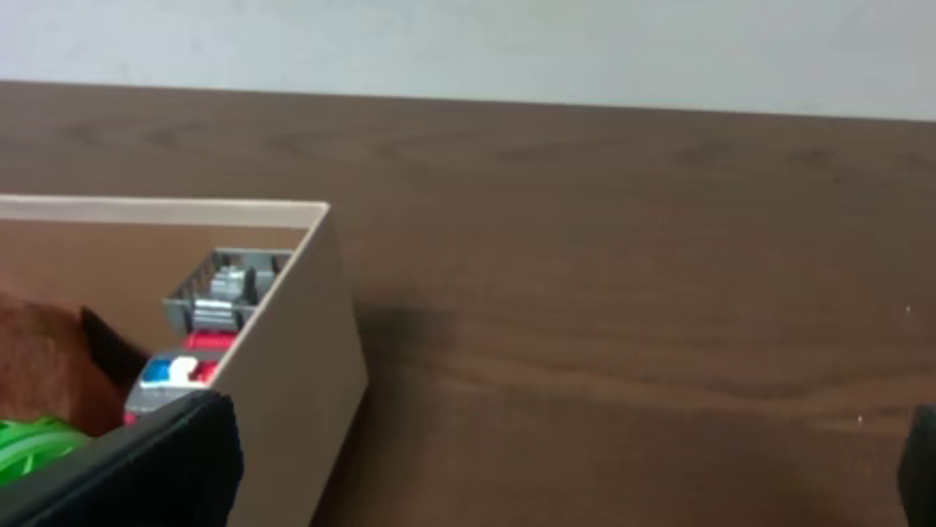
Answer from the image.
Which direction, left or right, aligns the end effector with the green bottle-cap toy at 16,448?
Left
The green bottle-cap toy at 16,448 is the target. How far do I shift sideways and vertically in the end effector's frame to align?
16.8 centimeters to the left, then 8.6 centimeters down
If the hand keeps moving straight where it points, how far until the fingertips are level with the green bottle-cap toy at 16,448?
8.9 centimeters
